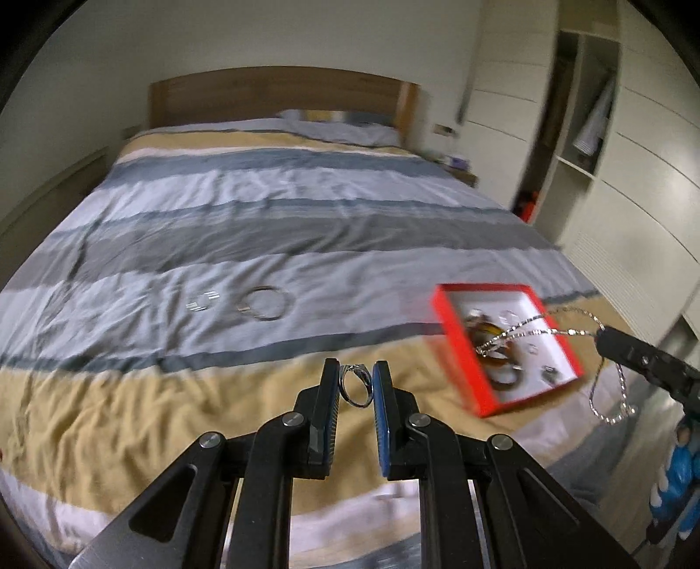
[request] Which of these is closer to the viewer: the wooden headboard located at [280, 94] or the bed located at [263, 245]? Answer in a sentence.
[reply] Weighing the wooden headboard located at [280, 94] against the bed located at [263, 245] for camera distance, the nearer is the bed.
